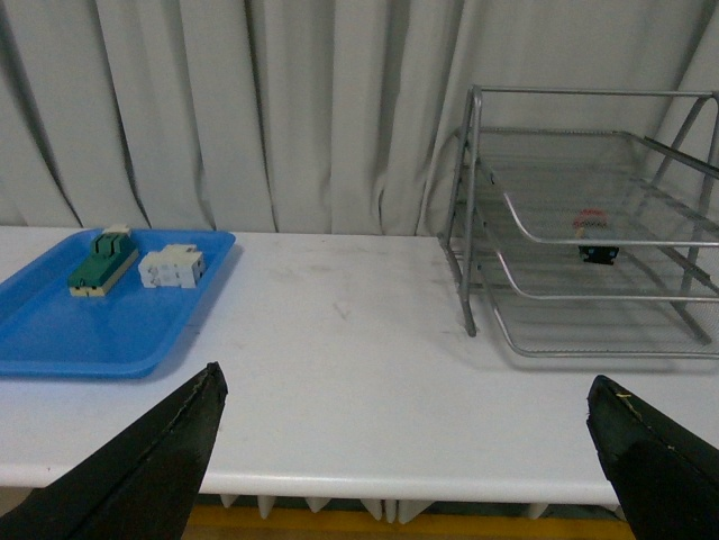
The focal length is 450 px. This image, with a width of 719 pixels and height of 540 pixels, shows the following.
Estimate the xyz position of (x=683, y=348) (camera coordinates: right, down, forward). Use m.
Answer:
(0.388, 0.085, 0.531)

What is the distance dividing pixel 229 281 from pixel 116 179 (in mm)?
264

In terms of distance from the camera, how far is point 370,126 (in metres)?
0.64

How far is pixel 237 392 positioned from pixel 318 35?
45.8cm

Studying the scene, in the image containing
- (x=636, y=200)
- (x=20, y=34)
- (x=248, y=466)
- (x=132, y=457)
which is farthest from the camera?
(x=636, y=200)

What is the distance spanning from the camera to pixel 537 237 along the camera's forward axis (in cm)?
39.9

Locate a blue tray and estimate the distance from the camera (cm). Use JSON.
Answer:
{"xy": [102, 316], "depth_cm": 55.5}

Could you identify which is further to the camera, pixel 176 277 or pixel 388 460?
pixel 176 277

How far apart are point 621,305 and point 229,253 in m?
0.57

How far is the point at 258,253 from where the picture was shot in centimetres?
70.8

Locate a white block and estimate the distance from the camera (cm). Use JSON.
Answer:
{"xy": [172, 269], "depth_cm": 59.3}

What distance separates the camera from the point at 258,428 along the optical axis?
1.364 ft

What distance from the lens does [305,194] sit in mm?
719

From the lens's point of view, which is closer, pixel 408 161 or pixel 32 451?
pixel 32 451

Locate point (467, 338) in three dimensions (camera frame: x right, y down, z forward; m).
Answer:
(0.130, 0.073, 0.534)

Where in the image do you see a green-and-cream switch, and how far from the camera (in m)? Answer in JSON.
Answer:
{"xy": [99, 262], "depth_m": 0.608}

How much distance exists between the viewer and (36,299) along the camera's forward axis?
58.4 cm

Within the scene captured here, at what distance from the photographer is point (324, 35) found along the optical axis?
58.7 centimetres

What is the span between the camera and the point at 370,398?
0.45 metres

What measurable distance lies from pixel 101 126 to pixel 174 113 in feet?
0.39
